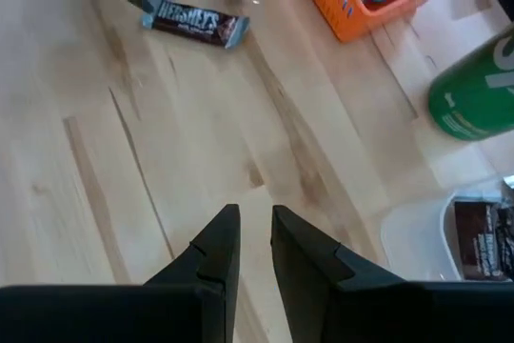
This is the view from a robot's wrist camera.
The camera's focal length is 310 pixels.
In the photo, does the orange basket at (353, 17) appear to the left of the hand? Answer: Nope.
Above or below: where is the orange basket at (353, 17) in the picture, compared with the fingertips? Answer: Above.
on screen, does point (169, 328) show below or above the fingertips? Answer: Below.
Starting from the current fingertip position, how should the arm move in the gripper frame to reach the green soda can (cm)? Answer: 15 cm right, 3 cm up and 11 cm forward.
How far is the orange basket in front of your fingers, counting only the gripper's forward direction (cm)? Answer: 16 cm.
